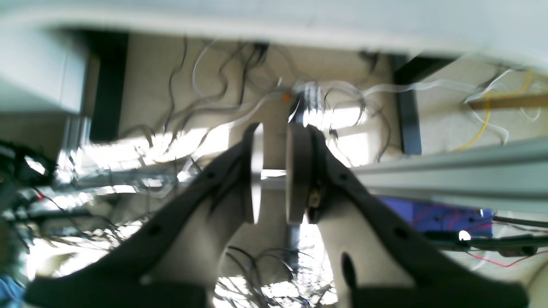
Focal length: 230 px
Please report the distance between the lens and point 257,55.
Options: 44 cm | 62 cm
62 cm

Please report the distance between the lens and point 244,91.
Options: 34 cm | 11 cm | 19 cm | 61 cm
61 cm

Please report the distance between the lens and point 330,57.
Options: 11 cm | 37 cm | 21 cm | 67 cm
67 cm

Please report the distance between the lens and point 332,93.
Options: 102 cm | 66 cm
66 cm

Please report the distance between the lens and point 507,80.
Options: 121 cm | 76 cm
76 cm

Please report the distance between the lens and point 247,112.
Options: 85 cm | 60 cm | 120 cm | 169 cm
60 cm

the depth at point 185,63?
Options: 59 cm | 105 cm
59 cm

